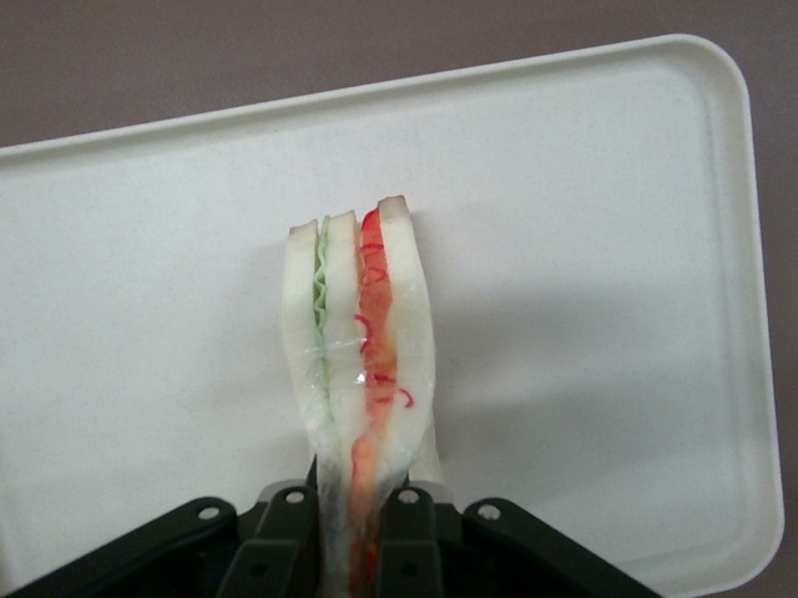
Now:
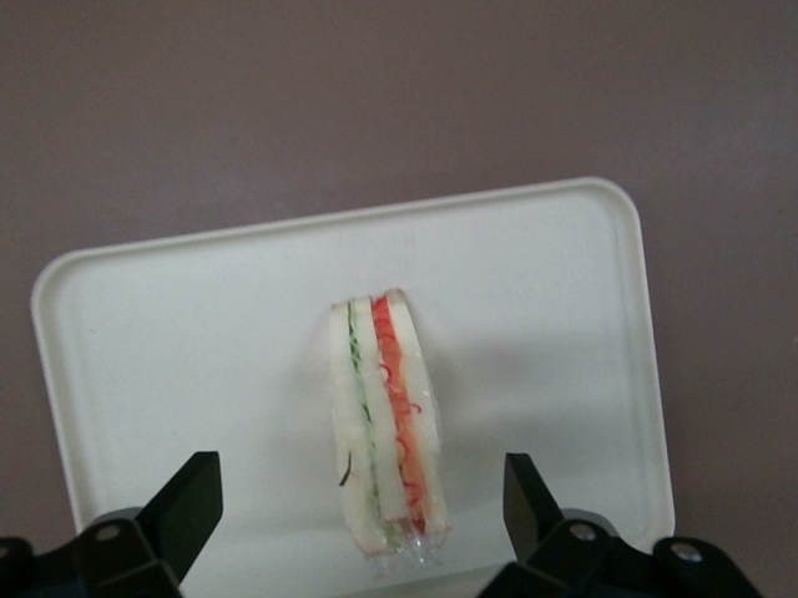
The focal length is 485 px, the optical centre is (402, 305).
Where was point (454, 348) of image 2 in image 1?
[477, 290]
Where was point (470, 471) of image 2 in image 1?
[502, 458]
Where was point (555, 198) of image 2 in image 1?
[622, 69]
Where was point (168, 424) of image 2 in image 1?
[87, 403]
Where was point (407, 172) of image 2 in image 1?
[404, 35]
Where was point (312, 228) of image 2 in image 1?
[269, 122]
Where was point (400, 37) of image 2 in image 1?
out of view
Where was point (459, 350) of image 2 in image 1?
[484, 293]
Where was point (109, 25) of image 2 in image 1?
out of view
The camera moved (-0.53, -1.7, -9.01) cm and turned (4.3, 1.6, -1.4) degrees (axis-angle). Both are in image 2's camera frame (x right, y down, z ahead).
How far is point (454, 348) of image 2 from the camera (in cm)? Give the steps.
Match in image 1: (477, 290)
Lens distortion: small
Corrected for the turn = (477, 290) rotated by (-4.3, -1.6, 1.4) degrees = (463, 328)
Shift in y = 328 - 348 = -20 px
Pixels from centre = 328 - 305 = 23 px
Depth = (focal length × move down - pixels from centre × move ahead) / shift = (485 × (-1.7) - 23 × (-9.01)) / (-20) = (-824.5 - (-207.23)) / (-20) = -617.27 / (-20) = 30.9 cm
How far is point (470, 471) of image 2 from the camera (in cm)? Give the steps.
Match in image 1: (502, 458)
Lens distortion: small
Corrected for the turn = (502, 458) rotated by (-4.3, -1.6, 1.4) degrees = (486, 500)
Shift in y = 500 - 471 = 29 px
Pixels from centre = 500 - 305 = 195 px
Depth = (focal length × move down - pixels from centre × move ahead) / shift = (485 × (-1.7) - 195 × (-9.01)) / 29 = (-824.5 - (-1756.95)) / 29 = 932.45 / 29 = 32.2 cm
